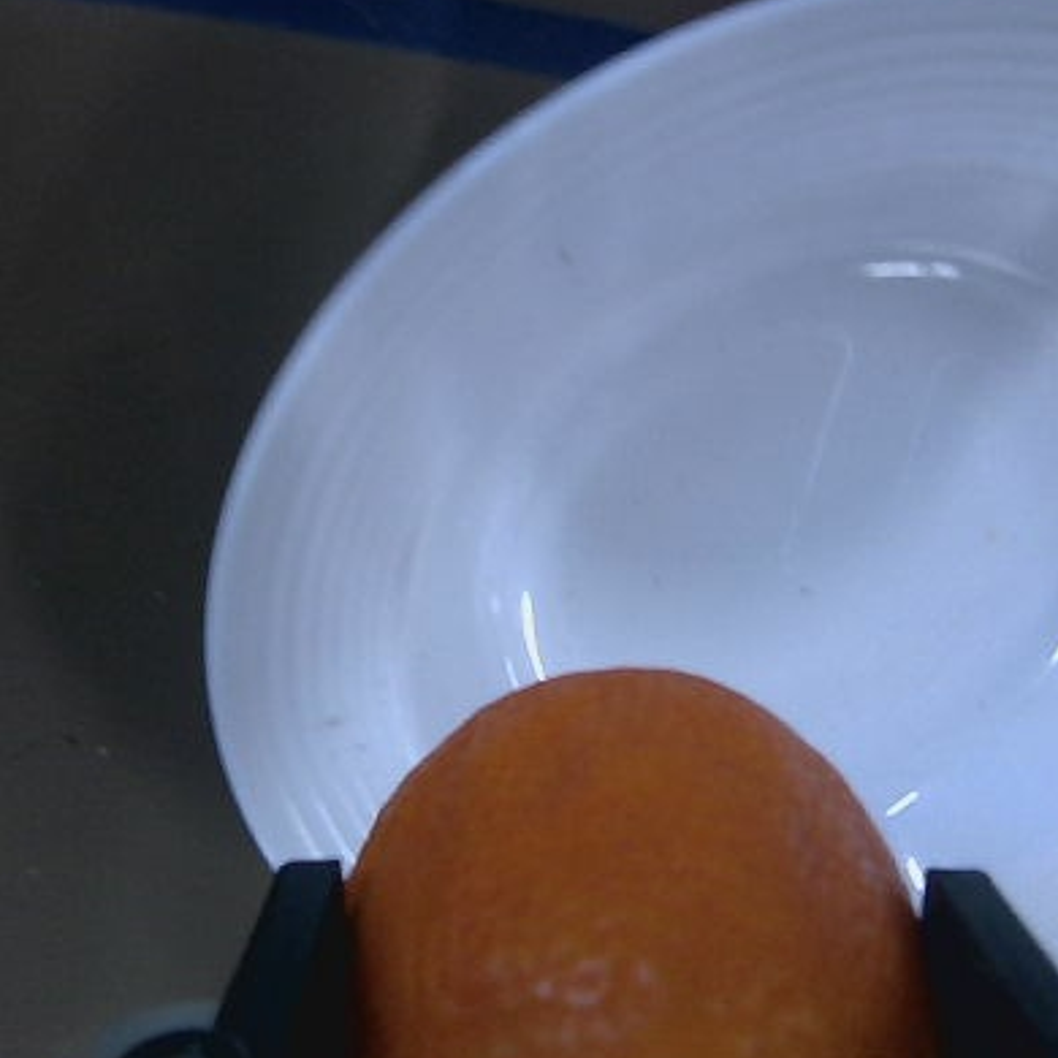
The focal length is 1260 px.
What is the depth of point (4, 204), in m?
0.20
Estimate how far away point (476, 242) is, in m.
0.18
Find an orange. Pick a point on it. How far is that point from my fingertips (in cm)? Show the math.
Where the fingertips would meet: pixel (622, 939), depth ~ 16.0 cm
Orange: pixel (630, 910), depth ~ 13.9 cm
Ahead = object depth - fingertip depth = 13.9 - 16.0 = -2.1 cm
Right of the fingertips ~ -0.1 cm
Down from the fingertips ~ -1.1 cm
Total distance = sqrt(ahead**2 + right**2 + down**2) = sqrt((-2.1)**2 + (-0.1)**2 + (-1.1)**2) = 2.4 cm
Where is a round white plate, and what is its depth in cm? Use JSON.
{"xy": [888, 362], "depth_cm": 22.3}
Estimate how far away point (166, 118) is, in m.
0.20
